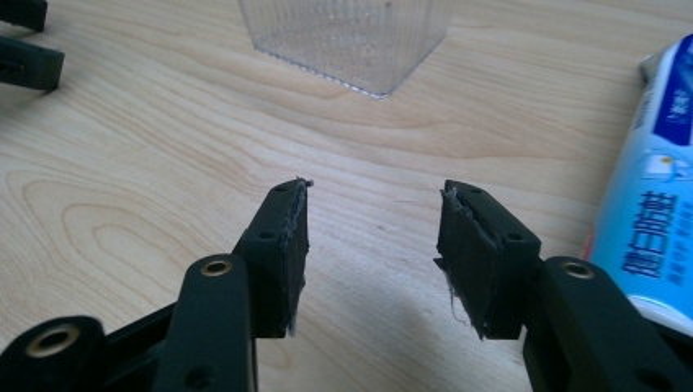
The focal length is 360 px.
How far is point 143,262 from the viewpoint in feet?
0.466

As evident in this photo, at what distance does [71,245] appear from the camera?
14.8cm

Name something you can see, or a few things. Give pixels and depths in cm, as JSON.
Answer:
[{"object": "tube", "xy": [652, 213], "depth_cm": 10.3}]

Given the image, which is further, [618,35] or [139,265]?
[618,35]

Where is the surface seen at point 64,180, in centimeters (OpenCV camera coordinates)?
(-13.5, -0.7, 16.9)

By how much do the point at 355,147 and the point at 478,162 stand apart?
0.057 metres

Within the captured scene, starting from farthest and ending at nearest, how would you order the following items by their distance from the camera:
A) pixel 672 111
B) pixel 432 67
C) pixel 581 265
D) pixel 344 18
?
pixel 432 67, pixel 344 18, pixel 672 111, pixel 581 265

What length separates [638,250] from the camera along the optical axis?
9.8 cm

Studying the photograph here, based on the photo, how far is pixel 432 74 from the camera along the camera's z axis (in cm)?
20.1

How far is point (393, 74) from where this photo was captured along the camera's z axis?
7.18 inches

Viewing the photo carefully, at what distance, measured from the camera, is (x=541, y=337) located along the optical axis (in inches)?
2.67

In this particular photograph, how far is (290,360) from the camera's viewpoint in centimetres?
11.9

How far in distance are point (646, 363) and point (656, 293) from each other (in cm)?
5.6

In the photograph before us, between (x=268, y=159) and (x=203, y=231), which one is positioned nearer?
(x=203, y=231)

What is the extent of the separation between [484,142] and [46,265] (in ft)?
0.647

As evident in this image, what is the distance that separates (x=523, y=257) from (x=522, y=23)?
0.701 feet

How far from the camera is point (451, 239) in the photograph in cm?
9.5

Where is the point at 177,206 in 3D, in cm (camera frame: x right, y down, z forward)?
(-7.5, 0.5, 15.7)
